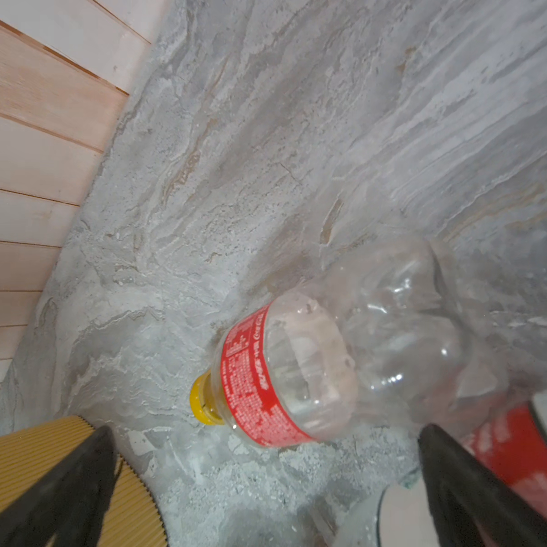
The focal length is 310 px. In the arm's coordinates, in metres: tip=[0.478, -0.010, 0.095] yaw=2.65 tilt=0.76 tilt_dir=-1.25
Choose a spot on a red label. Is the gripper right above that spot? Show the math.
Red label: pixel (258, 413)
Where the gripper would land: (313, 412)
Error right in the picture ≈ -0.026 m
Error up in the picture ≈ -0.005 m
Picture right, in the arm's axes = (cos(yaw), sin(yaw)) = (cos(2.65), sin(2.65)) = (-0.882, 0.472)
Picture up, in the arm's axes = (-sin(yaw), cos(yaw)) = (-0.472, -0.882)
Move = error right · picture right + error up · picture up = -0.026 · (-0.882, 0.472) + (-0.005) · (-0.472, -0.882) = (0.025, -0.008) m
Goal = tip + move = (0.478, -0.010) + (0.025, -0.008) = (0.503, -0.018) m
Length of the move = √(0.025² + (-0.008)²) = 0.026 m
Lined up (within 0.02 m)? 0.026 ≥ 0.02, so no
